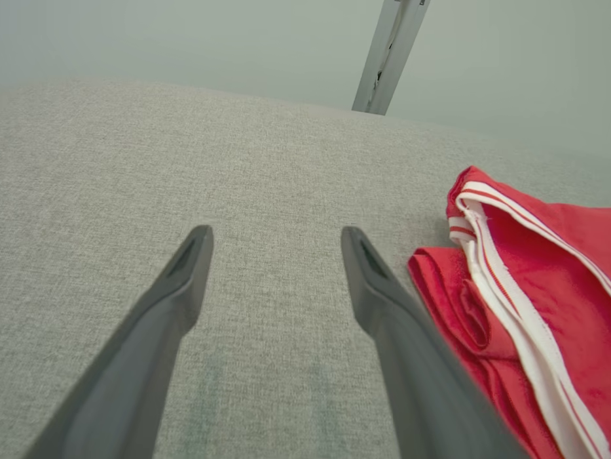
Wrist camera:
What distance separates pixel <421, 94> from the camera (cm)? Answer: I'd say 68.3 cm.
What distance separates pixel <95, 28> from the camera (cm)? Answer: I'd say 54.3 cm.
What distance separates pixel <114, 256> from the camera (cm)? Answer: I'd say 17.0 cm.
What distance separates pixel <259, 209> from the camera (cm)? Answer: I'd say 22.1 cm.
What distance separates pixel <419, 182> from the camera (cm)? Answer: I'd say 28.5 cm.
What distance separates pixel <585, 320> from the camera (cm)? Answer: I'd say 18.3 cm.
